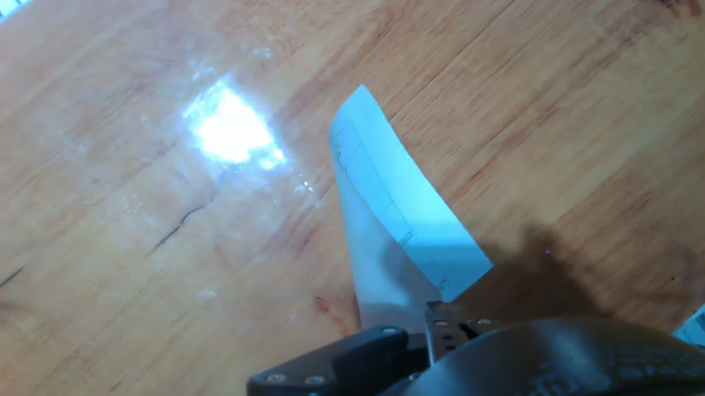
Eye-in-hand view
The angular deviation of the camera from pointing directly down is 6°.
